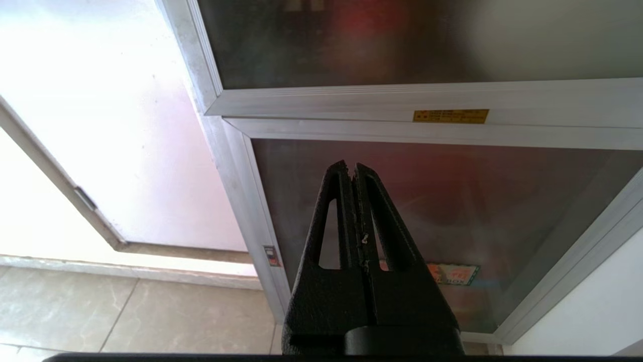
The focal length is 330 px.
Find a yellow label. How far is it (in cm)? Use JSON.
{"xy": [447, 116], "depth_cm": 41.0}
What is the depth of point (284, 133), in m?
0.468
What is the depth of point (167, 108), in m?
0.745
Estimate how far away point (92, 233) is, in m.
1.137
